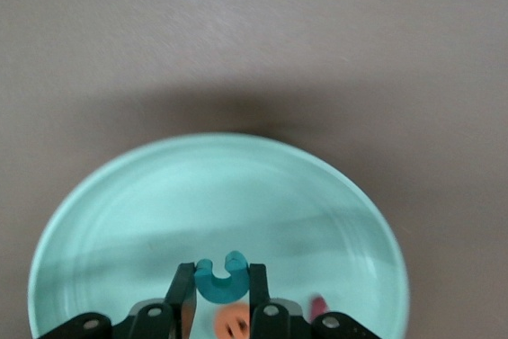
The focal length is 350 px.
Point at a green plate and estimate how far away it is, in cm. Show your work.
Location: (191, 198)
Edge pixels: (43, 233), (395, 242)
Size in pixels = sqrt((395 - 43)**2 + (242 - 233)**2) = 352 px
True size ~ 17.6 cm
Distance from the camera = focal length * true size / size in pixels = 350 * 17.6 / 352 = 17.5 cm
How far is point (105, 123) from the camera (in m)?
0.184
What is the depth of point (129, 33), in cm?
17.4
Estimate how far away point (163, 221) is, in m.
0.190
